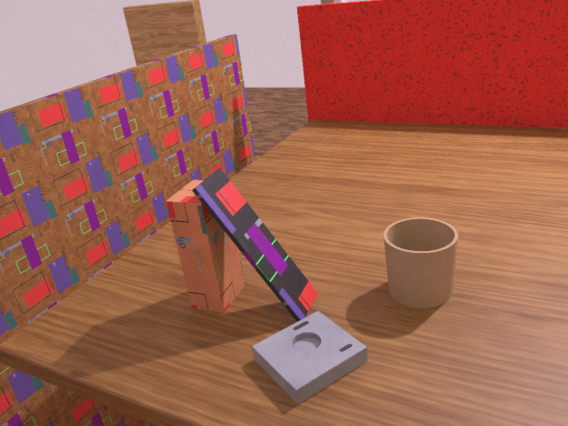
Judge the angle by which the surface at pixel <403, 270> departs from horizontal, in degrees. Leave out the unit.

87

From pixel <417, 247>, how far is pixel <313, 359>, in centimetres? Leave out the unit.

24

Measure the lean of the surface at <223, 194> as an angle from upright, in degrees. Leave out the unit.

33

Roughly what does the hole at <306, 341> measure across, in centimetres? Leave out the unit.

3

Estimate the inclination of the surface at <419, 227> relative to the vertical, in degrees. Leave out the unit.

3

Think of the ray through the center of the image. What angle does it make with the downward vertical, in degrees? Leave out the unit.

64

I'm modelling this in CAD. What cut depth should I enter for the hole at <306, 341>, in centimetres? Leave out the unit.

1

